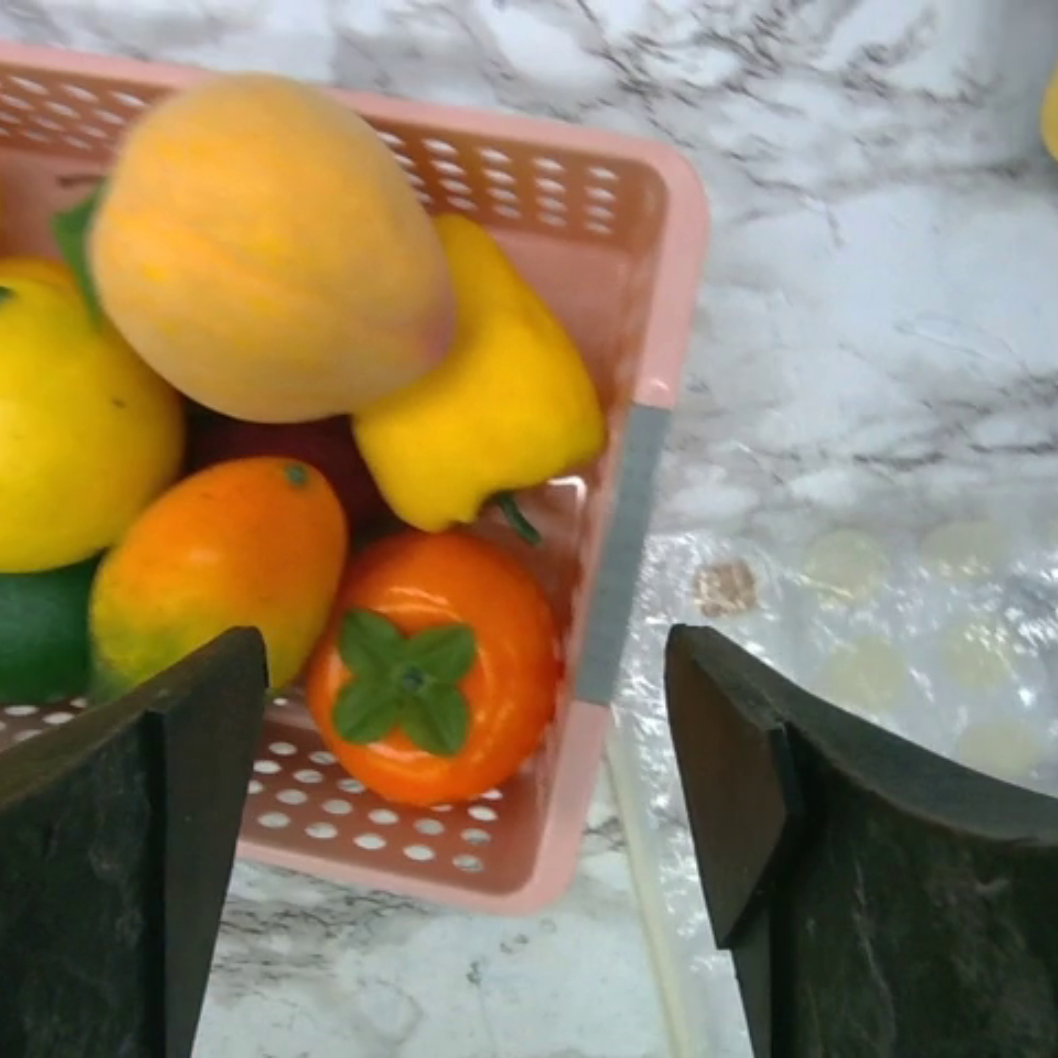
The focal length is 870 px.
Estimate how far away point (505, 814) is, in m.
0.28
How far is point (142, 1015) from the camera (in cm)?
9.6
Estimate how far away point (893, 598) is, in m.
0.31
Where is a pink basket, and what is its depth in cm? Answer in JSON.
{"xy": [596, 214], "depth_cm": 26.6}
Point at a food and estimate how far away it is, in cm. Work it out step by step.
Pixel: (435, 671)
Edges: (387, 796), (490, 543)
Apparent span = √((490 - 387)² + (796 - 543)²) = 273 px
Actual span ≈ 8.3 cm
Depth = focal length × actual span / apparent span = 870 × 8.3 / 273 = 26.5 cm
